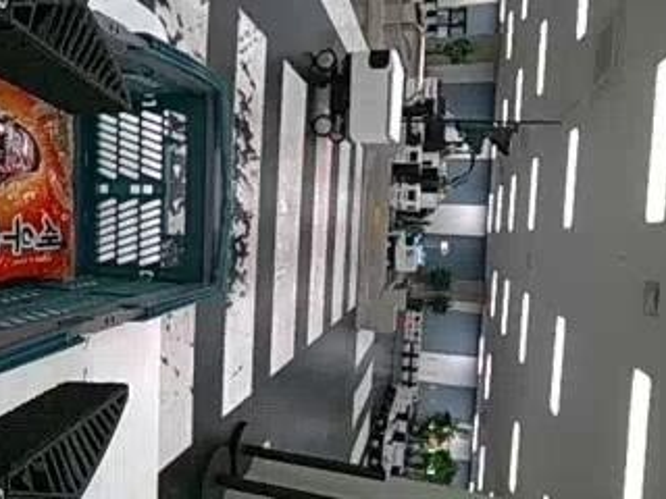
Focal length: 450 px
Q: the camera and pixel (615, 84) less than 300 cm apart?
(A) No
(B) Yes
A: A
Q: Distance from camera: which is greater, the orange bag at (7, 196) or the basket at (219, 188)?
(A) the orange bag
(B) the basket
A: B
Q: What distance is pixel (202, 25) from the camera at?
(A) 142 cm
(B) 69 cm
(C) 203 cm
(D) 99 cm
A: C
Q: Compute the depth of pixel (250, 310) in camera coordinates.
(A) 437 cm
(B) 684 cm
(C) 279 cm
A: C
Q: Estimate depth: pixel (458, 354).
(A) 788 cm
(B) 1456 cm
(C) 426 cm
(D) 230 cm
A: B
